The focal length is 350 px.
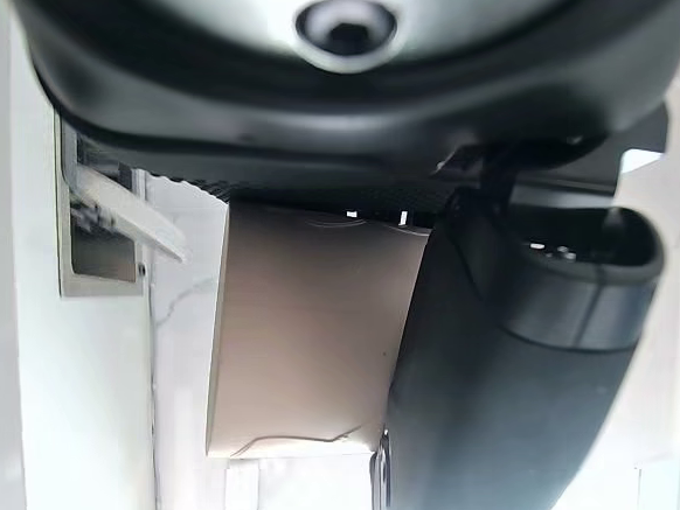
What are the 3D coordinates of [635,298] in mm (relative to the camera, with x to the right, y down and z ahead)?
(46, 7, 52)

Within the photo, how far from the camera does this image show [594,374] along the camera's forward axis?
0.057 m

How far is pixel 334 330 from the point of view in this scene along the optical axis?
0.316 ft

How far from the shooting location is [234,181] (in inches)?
3.05

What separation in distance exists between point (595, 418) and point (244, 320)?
7.9 centimetres

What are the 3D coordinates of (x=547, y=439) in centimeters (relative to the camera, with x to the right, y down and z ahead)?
(3.9, 3.5, 6.3)

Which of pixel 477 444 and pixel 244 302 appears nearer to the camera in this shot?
pixel 477 444

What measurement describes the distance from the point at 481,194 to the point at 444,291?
0.064 feet

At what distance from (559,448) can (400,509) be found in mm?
40

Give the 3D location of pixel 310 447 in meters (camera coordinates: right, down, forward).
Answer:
(-0.008, 0.051, 0.092)

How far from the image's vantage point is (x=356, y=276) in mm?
100

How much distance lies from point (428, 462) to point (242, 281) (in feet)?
0.203

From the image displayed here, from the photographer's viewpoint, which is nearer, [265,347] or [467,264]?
[467,264]

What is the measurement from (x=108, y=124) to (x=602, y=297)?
3.25 inches

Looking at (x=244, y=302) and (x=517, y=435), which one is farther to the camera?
(x=244, y=302)

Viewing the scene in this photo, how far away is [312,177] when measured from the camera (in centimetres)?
7.1

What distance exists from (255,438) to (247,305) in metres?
0.034

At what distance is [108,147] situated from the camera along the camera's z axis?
0.211 feet

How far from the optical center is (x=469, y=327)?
0.063 m

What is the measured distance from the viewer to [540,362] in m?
0.058

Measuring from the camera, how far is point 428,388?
0.073 meters
